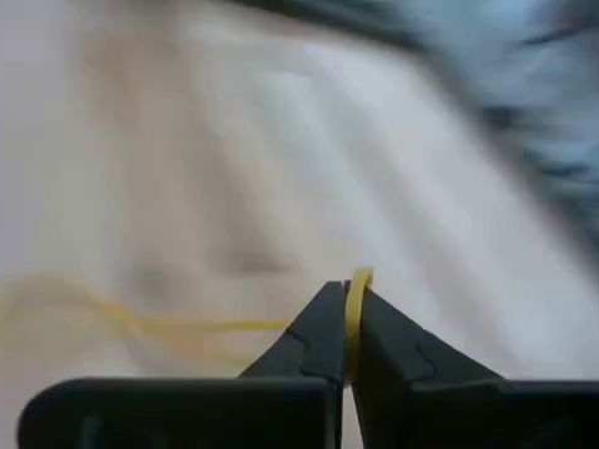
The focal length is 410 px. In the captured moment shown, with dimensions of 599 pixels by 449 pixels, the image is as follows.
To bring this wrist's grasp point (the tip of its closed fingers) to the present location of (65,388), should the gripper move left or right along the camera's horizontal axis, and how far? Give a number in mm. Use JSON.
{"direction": "left", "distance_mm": 33}

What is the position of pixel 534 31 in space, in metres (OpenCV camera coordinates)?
(0.323, -0.265, 0.548)

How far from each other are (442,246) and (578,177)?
276 millimetres

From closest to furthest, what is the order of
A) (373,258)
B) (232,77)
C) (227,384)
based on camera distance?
(227,384) → (373,258) → (232,77)

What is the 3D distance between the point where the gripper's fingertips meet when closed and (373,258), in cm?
13.8

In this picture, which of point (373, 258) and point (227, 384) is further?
point (373, 258)

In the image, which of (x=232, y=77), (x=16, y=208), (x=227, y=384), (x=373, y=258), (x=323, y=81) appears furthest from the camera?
(x=323, y=81)

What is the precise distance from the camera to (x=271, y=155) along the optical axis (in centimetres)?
26.3

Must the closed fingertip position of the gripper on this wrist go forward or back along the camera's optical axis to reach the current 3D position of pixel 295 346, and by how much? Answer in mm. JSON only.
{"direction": "back", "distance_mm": 40}

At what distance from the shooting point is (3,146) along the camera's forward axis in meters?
0.183

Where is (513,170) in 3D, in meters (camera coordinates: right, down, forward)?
(0.230, -0.058, 0.430)

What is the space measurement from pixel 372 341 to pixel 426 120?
14.80 inches

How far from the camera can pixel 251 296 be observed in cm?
19.0

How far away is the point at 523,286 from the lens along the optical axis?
0.296m

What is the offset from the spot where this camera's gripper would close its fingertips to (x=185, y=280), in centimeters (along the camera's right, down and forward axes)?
(-6.3, 0.5, 7.1)

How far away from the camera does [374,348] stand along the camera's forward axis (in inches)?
2.90

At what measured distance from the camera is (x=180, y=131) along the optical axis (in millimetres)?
240

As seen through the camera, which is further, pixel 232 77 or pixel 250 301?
pixel 232 77

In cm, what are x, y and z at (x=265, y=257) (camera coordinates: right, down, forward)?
(-1.8, 1.7, 20.8)

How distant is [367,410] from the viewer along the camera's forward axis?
0.080m

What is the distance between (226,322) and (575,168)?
1.513 feet

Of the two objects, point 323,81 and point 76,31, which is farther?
point 323,81

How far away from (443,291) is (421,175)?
0.116 meters

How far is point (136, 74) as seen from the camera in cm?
25.6

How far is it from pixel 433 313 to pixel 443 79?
0.380 m

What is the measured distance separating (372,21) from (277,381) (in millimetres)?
539

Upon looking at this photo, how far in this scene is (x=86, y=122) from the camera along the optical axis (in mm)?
213
